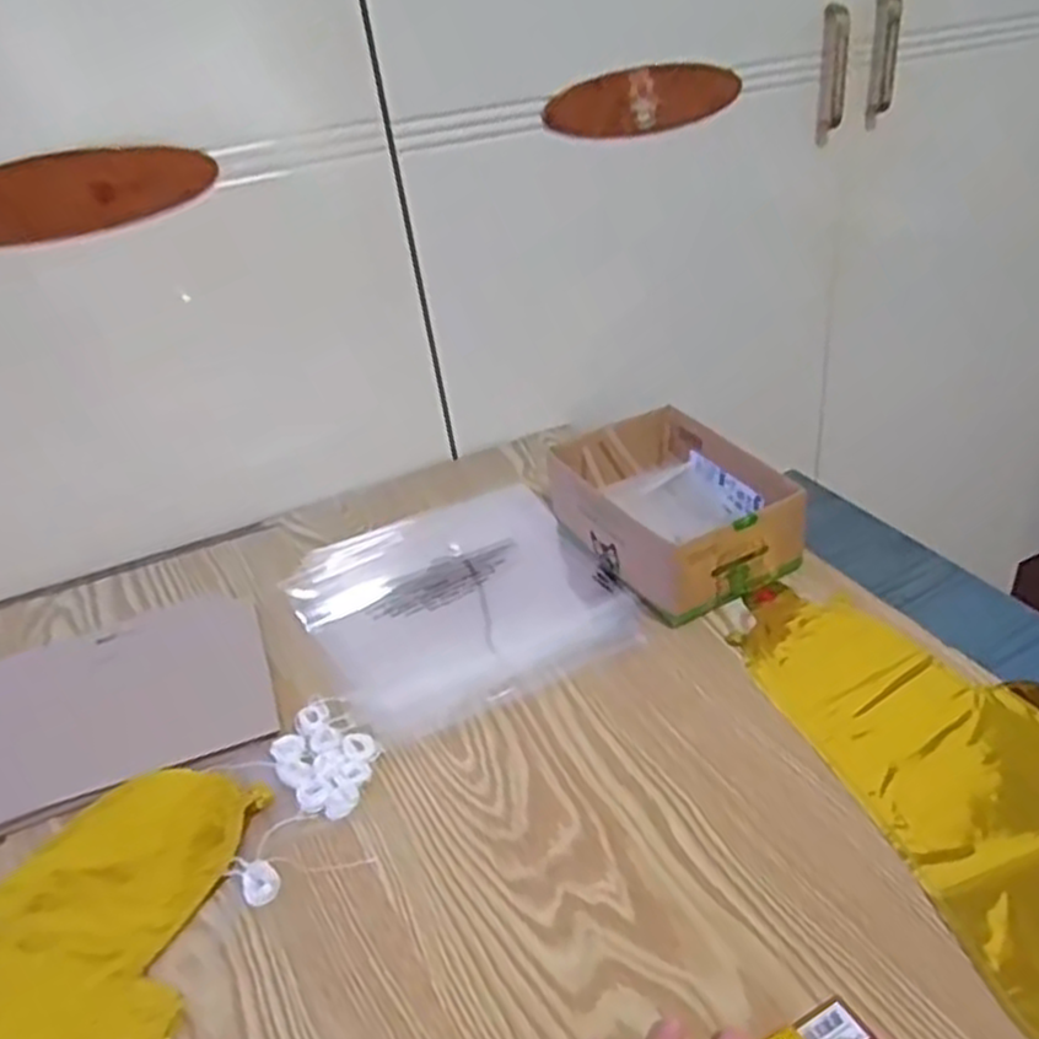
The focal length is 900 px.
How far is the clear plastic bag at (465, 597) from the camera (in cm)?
68.6
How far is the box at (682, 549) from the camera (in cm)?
69.9
